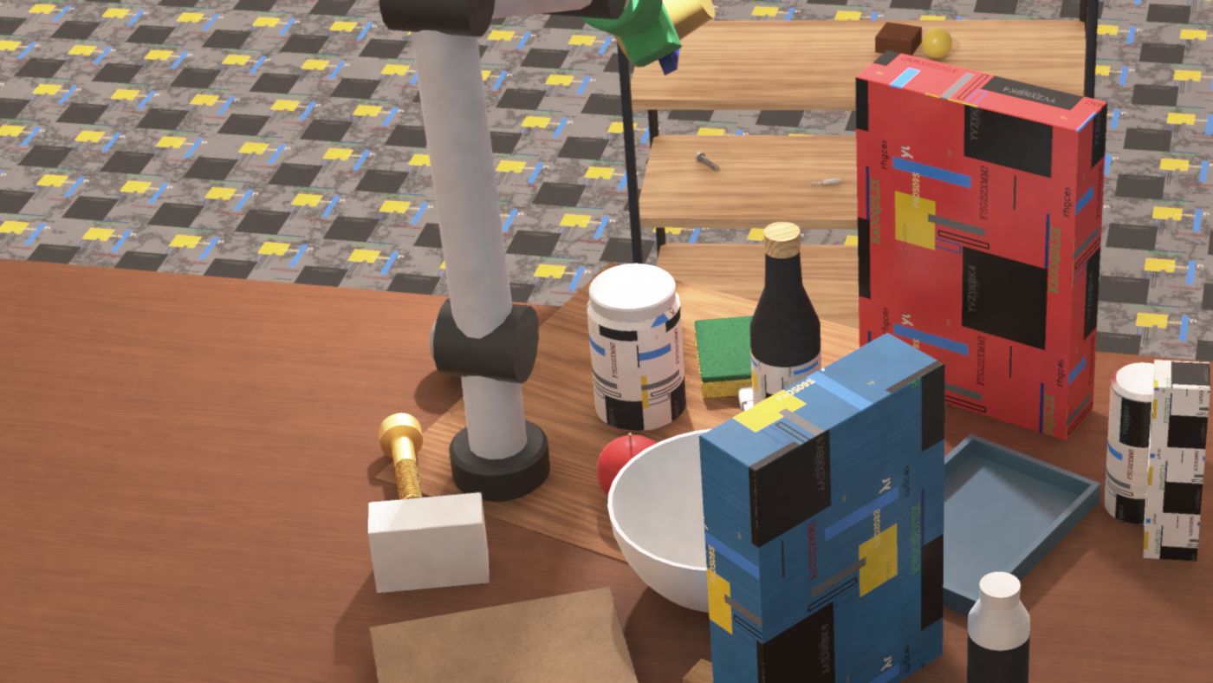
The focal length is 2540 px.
In this picture, how far from the camera is the spot at (532, 145)? I need it in m. Answer in JSON.
Answer:
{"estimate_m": 4.61}
In this picture, how far from the camera is the box at (1176, 459)? I need it in m. Answer in JSON.
Answer:
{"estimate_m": 2.02}
In this picture, how far from the camera is the spot at (387, 570)? I need it in m. Answer in JSON.
Answer:
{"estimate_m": 2.10}
